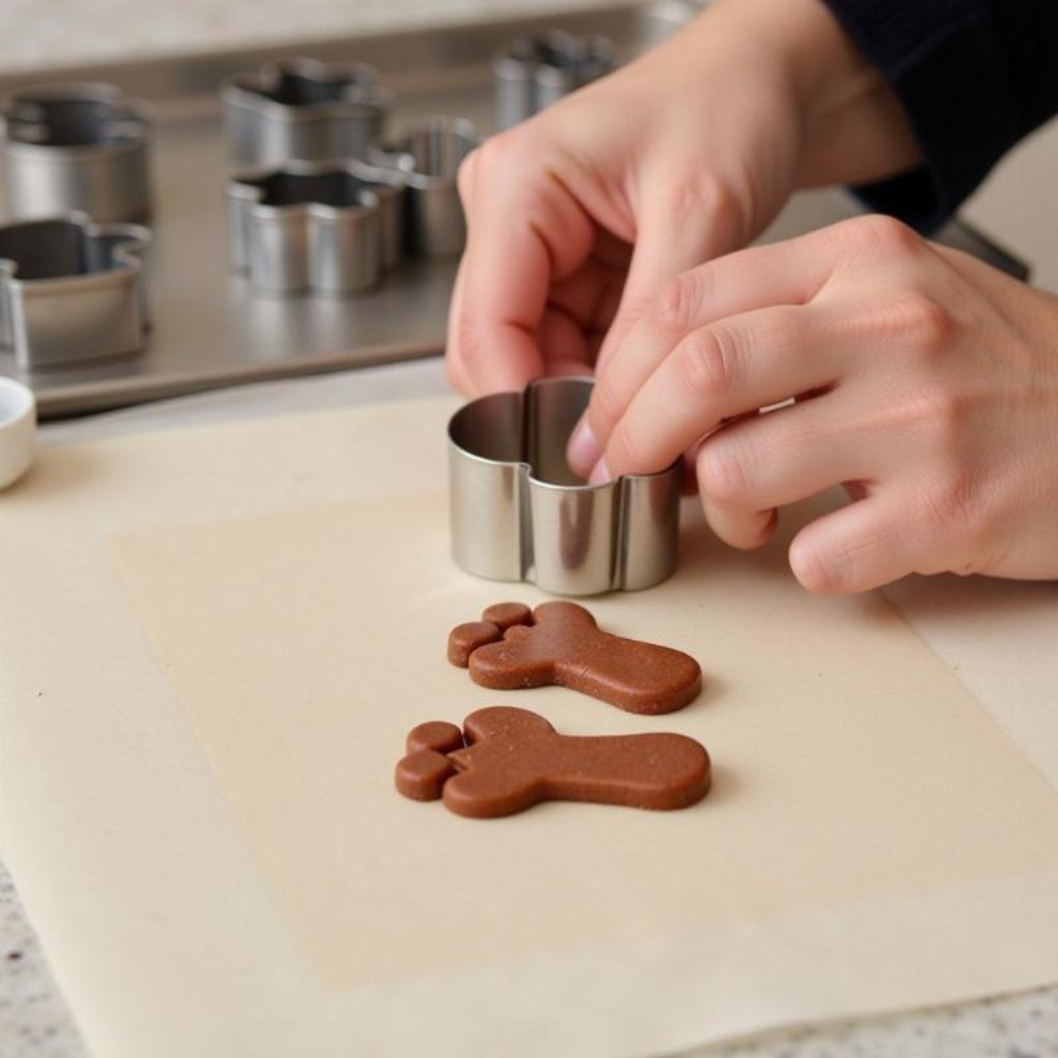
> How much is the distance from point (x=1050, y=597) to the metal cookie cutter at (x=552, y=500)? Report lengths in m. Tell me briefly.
The distance separating point (x=1050, y=597) and the metal cookie cutter at (x=552, y=500) is roughly 0.121 meters.
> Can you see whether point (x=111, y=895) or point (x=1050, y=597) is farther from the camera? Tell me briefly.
Of point (x=111, y=895) and point (x=1050, y=597), the one sitting further away is point (x=1050, y=597).
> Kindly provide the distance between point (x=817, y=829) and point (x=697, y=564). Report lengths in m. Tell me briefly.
Point (x=697, y=564) lies at a distance from point (x=817, y=829) of about 0.111 meters.
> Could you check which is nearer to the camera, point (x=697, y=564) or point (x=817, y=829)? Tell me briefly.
In the depth comparison of point (x=697, y=564) and point (x=817, y=829), the closer one is point (x=817, y=829).
